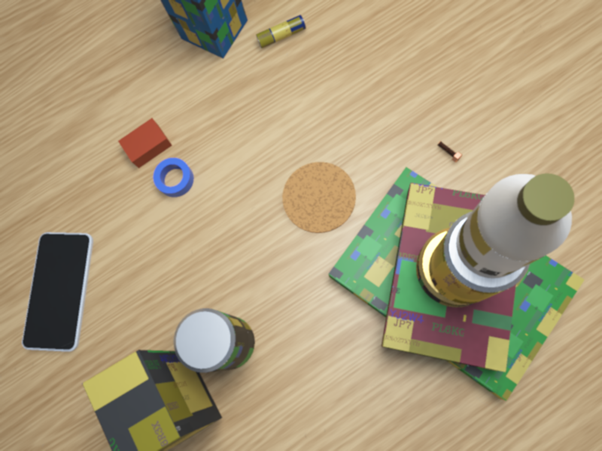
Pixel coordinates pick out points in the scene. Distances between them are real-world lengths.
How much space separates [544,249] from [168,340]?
48.2cm

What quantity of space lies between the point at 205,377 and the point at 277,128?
0.343 meters

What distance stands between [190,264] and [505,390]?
0.412 meters

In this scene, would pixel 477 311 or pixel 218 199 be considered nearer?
pixel 477 311

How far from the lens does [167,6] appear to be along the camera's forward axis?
702 millimetres

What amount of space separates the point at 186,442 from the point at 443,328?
1.109ft

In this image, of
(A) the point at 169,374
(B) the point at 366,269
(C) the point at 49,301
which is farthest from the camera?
(C) the point at 49,301

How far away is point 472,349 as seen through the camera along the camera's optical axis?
0.579m

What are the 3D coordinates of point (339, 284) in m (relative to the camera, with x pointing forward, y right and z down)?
(0.670, 0.049, 0.075)

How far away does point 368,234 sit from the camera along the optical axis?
657 mm

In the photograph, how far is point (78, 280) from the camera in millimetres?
700

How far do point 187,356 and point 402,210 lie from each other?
0.310 metres

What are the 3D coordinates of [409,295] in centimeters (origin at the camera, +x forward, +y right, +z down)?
(59.9, 12.3, 7.9)

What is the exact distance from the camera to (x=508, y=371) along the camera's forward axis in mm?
603

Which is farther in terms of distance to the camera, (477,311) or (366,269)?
(366,269)

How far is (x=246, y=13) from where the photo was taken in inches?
30.80

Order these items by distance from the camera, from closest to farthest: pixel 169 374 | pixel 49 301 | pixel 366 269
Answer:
pixel 169 374 → pixel 366 269 → pixel 49 301

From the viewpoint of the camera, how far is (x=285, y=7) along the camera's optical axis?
0.778 m

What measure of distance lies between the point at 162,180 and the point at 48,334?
0.815 ft

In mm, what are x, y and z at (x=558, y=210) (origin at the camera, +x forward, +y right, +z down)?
(320, 156, -9)

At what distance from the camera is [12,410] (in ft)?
2.215

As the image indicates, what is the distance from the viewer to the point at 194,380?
62.5 cm
